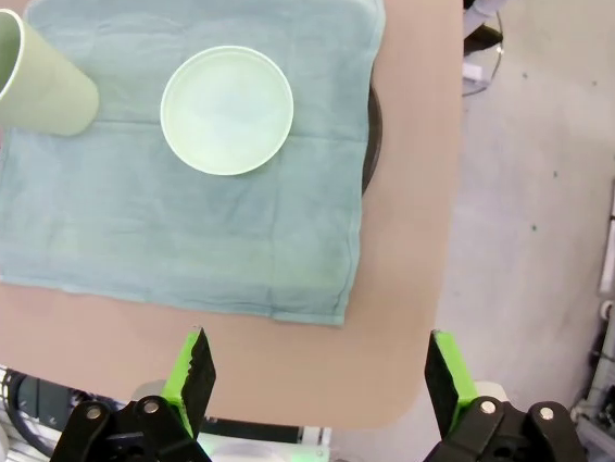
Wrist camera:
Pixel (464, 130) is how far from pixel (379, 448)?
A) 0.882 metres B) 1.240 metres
B
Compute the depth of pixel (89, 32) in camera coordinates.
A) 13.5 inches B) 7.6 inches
A
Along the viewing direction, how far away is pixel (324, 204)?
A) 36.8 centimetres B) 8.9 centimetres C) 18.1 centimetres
A
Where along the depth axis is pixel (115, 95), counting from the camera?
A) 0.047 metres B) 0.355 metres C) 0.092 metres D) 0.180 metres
B
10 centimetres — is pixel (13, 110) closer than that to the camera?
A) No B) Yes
A
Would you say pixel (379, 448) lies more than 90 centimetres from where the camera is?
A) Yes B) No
A
